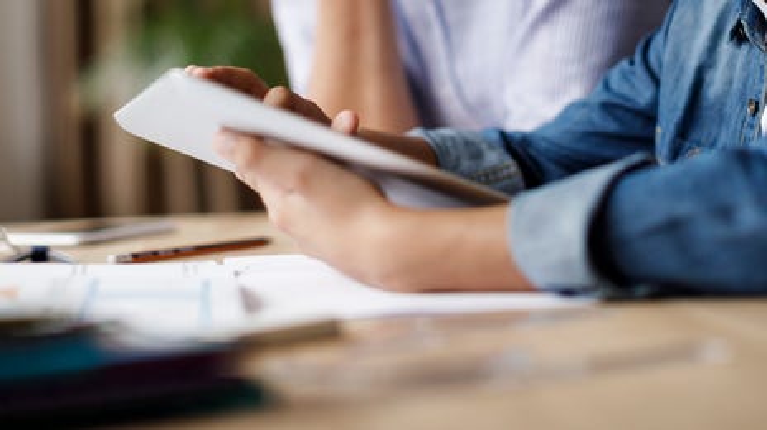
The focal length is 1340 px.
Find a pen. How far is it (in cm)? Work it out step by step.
Position in the image: (187, 250)
Edges: (108, 260), (268, 240)
Size in pixels = √((268 − 108)² + (260 − 240)²) = 161 px
Physical size ≈ 12.8 cm
Depth = focal length × physical size ÷ size in pixels = 1340 × 12.8 ÷ 161 = 106.5 cm
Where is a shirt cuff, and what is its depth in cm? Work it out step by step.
Position in the image: (566, 232)
Edges: (546, 290), (592, 169)
Size in pixels = √((592 − 546)² + (290 − 169)²) = 129 px
Physical size ≈ 7.4 cm
Depth = focal length × physical size ÷ size in pixels = 1340 × 7.4 ÷ 129 = 76.9 cm
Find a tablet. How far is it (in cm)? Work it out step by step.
Position in the image: (223, 106)
Edges: (128, 103), (508, 199)
Size in pixels = √((508 − 128)² + (199 − 103)²) = 392 px
Physical size ≈ 24.1 cm
Depth = focal length × physical size ÷ size in pixels = 1340 × 24.1 ÷ 392 = 82.4 cm
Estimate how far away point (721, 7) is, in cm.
114.0
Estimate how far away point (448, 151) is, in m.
1.190
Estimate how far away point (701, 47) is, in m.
1.163
